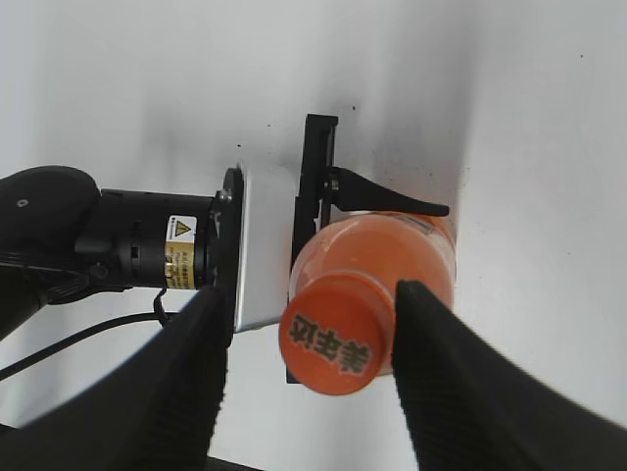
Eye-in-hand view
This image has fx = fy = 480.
Prompt: With the cap at x=336, y=333 as zero, what's the depth of the spot at x=252, y=58? Tell me briefly.
Response: 26 cm, approximately.

Prompt: Check which of the spot at x=545, y=90 and the spot at x=88, y=334 is farther from the camera. Tell me briefly.
Response: The spot at x=88, y=334 is the farther one.

Prompt: How far apart, point to point, are the spot at x=241, y=108 and the cap at x=336, y=333? Tell me briefly.
Response: 30 cm

Prompt: Depth to the spot at x=348, y=162, please. Tell me briefly.
Response: Somewhere near 36 cm.

Prompt: Tell me the distance between the spot at x=348, y=162 and the spot at x=545, y=90. Tell me briefly.
Response: It comes to 14 cm.

